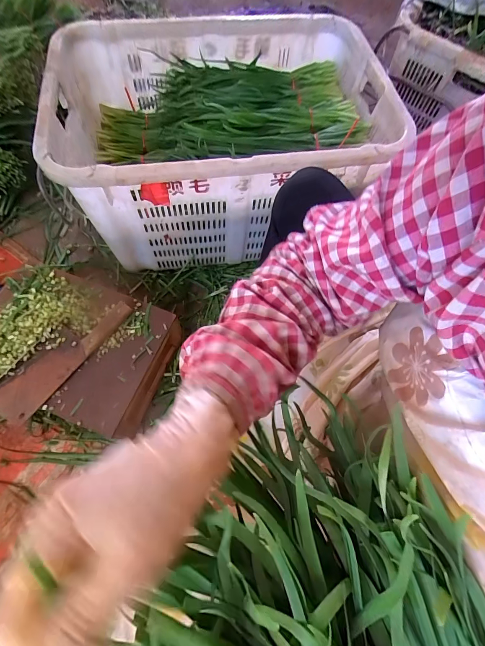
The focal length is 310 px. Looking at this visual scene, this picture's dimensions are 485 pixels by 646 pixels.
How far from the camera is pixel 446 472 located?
188 mm

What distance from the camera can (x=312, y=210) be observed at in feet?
0.925

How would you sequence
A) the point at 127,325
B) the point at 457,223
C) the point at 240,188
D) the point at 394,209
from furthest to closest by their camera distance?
the point at 127,325 → the point at 240,188 → the point at 394,209 → the point at 457,223

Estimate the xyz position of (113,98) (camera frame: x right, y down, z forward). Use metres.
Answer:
(-0.308, -0.539, 0.740)

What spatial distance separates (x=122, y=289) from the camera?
2.645 feet

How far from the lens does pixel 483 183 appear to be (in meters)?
0.158

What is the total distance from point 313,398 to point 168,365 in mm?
426

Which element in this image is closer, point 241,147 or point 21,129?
point 241,147

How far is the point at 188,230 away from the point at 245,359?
53.7 centimetres

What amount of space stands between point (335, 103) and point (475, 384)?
75.6 centimetres

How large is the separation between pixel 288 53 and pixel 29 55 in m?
0.656

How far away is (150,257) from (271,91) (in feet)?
1.520

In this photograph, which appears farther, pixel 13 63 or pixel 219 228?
pixel 13 63

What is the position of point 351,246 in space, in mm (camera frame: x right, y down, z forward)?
(79, -55, 225)

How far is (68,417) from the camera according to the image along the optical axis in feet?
1.881

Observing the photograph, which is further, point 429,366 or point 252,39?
point 252,39

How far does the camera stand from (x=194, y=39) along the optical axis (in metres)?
0.679

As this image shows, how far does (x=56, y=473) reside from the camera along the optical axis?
648mm

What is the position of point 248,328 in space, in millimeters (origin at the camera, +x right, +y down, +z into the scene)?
(4, 4, 228)

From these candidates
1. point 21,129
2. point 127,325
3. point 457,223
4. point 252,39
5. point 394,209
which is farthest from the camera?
point 21,129

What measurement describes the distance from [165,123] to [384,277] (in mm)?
720

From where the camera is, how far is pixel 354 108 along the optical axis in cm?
70.9

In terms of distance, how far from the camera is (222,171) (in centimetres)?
52.4
